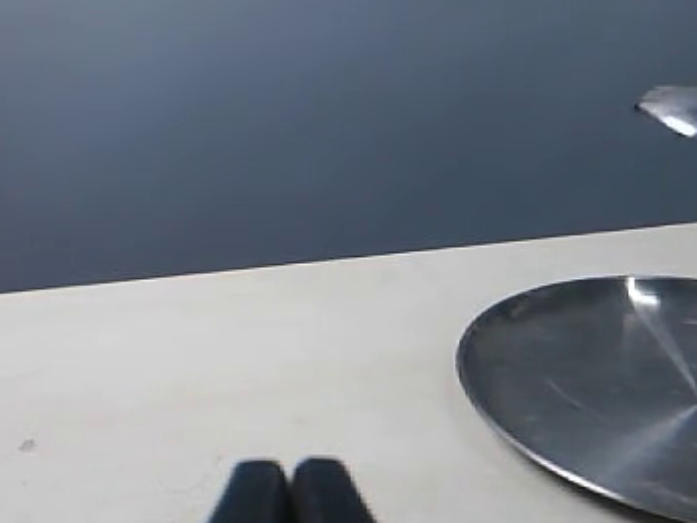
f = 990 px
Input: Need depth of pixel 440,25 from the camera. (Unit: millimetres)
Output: Roughly 984 mm.
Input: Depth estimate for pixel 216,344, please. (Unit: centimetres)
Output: Roughly 60.5 cm.
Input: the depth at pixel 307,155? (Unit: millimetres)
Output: Roughly 1006 mm.
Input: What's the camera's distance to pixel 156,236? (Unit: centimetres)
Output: Roughly 100.1 cm.
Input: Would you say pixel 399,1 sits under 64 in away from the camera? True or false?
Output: True.
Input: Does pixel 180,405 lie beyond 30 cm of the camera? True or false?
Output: True.
